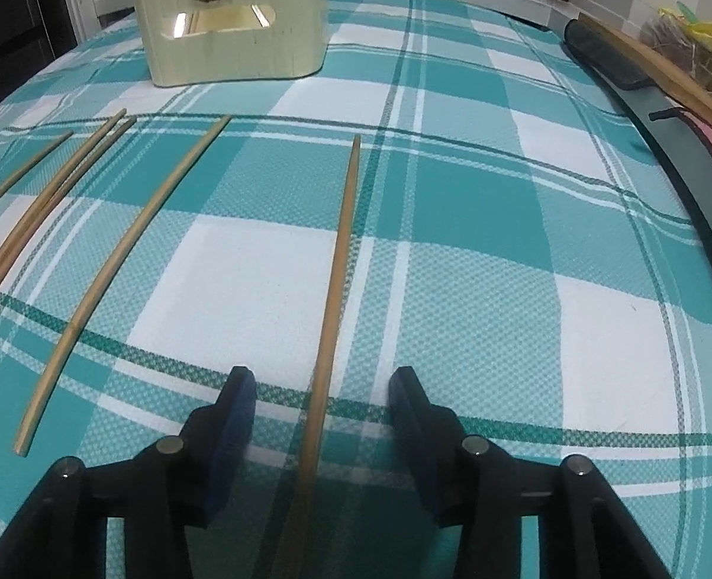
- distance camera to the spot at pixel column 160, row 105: 9 inches
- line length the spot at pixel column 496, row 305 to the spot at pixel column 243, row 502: 5 inches
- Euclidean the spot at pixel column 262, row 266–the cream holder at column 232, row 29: 8 inches
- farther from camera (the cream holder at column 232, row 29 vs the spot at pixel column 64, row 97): The spot at pixel column 64, row 97
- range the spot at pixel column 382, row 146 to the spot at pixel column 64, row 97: 14 inches
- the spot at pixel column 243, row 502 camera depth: 4 inches
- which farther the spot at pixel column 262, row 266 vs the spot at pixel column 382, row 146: The spot at pixel column 382, row 146
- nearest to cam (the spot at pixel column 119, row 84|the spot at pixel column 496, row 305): The spot at pixel column 496, row 305
